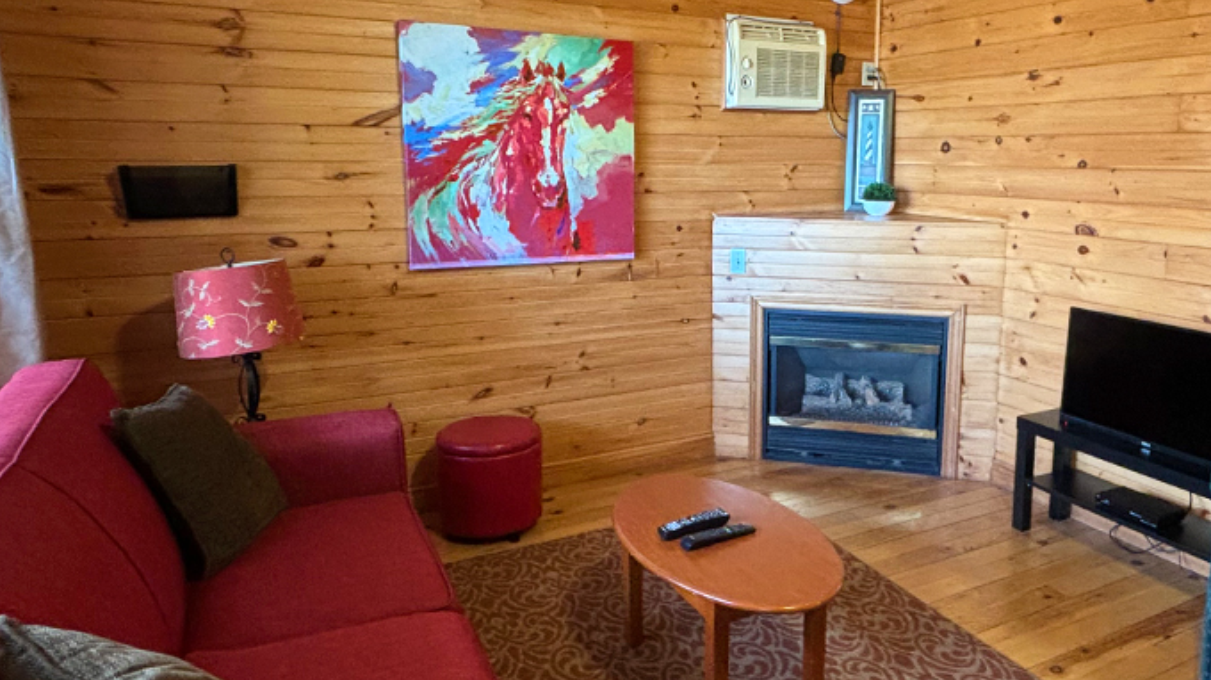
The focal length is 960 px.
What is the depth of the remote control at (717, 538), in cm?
253.3
